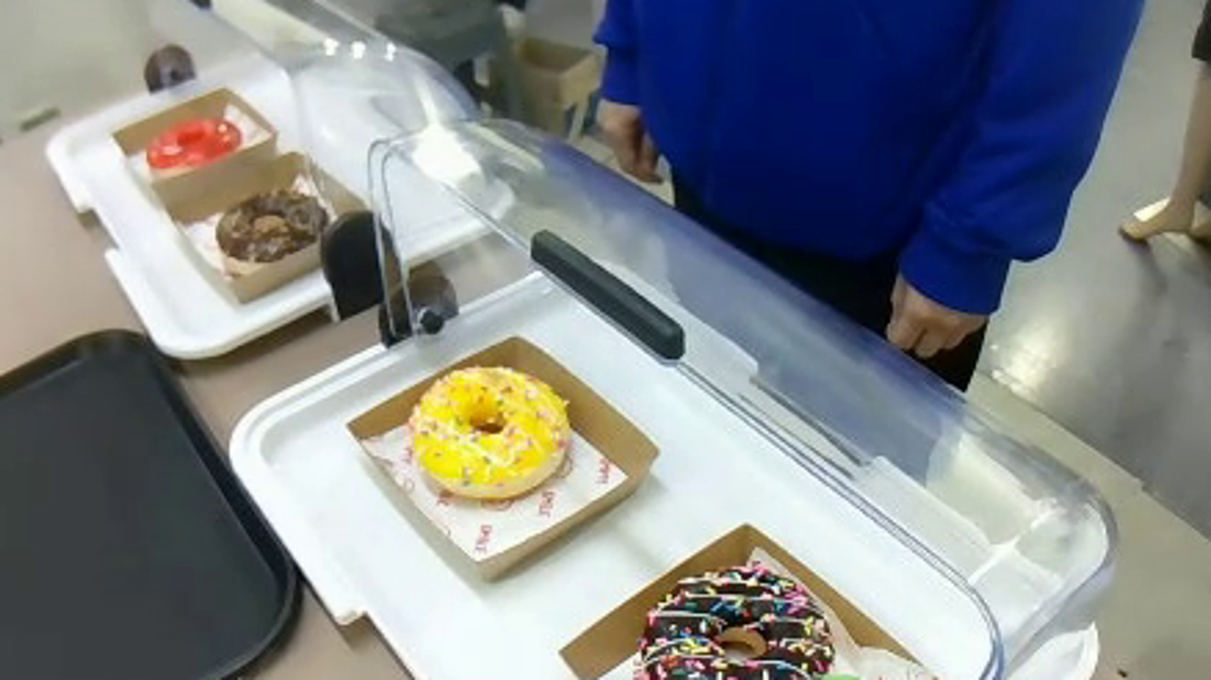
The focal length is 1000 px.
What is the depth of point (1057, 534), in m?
0.356
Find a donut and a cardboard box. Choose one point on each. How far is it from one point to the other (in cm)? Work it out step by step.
Donut: at (490, 429), depth ~ 59.6 cm
Cardboard box: at (595, 416), depth ~ 60.4 cm
Offset across the image ~ 6.3 cm
Depth offset = 60.4 - 59.6 = 0.8 cm
Total distance = sqrt(offset across the image**2 + depth offset**2) = sqrt(6.3**2 + 0.8**2) = 6.4 cm
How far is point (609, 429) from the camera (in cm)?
59.7
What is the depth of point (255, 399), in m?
0.660
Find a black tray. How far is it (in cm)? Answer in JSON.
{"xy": [73, 568], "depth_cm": 55.0}
